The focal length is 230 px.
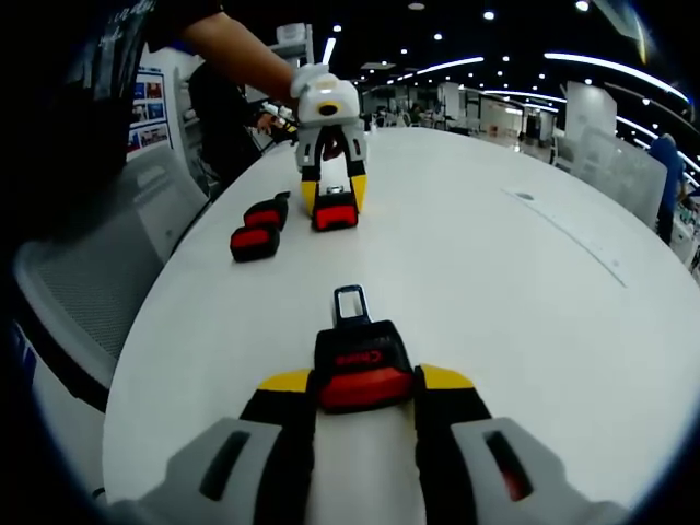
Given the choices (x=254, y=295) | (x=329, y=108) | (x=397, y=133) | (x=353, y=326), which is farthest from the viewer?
(x=397, y=133)

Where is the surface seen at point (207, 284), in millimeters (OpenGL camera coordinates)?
(-158, -18, -204)

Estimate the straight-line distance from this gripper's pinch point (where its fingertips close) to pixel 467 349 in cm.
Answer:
6.9

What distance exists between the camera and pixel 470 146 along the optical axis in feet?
2.56

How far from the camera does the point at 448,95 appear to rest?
436.3 centimetres

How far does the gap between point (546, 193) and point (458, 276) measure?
0.41 meters

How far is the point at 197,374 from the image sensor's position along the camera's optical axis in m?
0.12

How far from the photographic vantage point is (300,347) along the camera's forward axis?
14.6 centimetres

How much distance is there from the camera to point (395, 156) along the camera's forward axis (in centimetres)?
58.7

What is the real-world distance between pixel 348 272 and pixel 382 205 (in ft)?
0.49

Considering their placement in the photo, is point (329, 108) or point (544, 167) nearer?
point (329, 108)

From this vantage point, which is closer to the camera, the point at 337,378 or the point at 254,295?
the point at 337,378

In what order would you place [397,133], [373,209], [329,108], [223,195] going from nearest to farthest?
[329,108] < [373,209] < [223,195] < [397,133]

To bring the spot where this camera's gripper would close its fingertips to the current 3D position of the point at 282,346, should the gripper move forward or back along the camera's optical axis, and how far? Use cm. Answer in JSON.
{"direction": "forward", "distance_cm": 2.1}

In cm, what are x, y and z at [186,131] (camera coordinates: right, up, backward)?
(-181.1, 143.5, -159.9)

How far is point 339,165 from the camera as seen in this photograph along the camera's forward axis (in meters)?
0.54

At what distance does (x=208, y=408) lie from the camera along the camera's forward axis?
0.10 m

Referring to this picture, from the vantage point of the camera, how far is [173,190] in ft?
1.08

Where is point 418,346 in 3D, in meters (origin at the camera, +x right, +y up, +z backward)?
(0.039, -0.051, -0.140)

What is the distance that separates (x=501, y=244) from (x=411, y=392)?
0.20 meters

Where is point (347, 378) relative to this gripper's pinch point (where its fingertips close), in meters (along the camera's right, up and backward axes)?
(-0.009, 0.009, 0.025)

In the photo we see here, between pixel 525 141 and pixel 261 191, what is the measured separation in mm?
6362

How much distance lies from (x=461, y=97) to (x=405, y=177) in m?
6.29

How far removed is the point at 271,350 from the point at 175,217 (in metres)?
0.37

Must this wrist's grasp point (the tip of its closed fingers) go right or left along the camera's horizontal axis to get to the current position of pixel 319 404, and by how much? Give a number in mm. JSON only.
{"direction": "left", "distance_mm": 24}

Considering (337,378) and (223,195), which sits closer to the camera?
(337,378)

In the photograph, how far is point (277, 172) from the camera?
1.840ft
